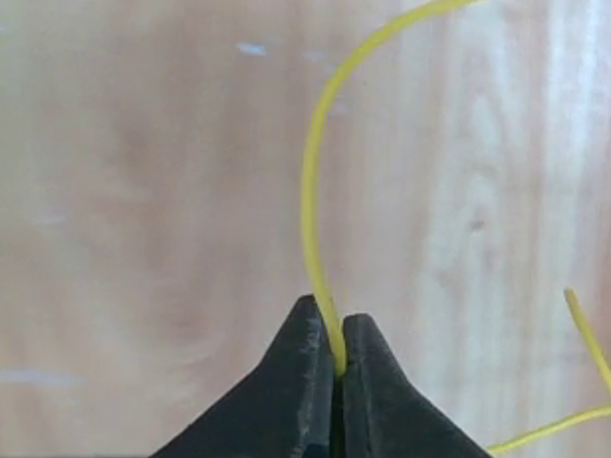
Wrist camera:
[request] Checking: how far is the spot at pixel (229, 246) from my camera right now? Roughly is fine.
[reply] I'd say 24 cm.
[request] Checking: how far is the spot at pixel (574, 123) from my camera right now? Roughly is fine.
[reply] I'd say 22 cm.
[request] Checking: how far is the spot at pixel (340, 417) from my camera right now? Roughly is fine.
[reply] I'd say 10 cm.
[request] Checking: how far is the spot at pixel (215, 349) from my camera right now? Roughly is fine.
[reply] I'd say 25 cm.
[request] Checking: how far is the spot at pixel (596, 125) from my camera right now? Roughly is fine.
[reply] I'd say 22 cm.
[request] Checking: how far is the spot at pixel (56, 108) from my camera right now? Roughly is fine.
[reply] I'd say 23 cm.
[request] i need the depth for the spot at pixel (221, 242)
Roughly is fine.
[reply] Close to 24 cm.
[request] Please compute the straight-line distance between the spot at pixel (596, 125) and the spot at pixel (229, 246). Roughly is fine.
[reply] approx 10 cm
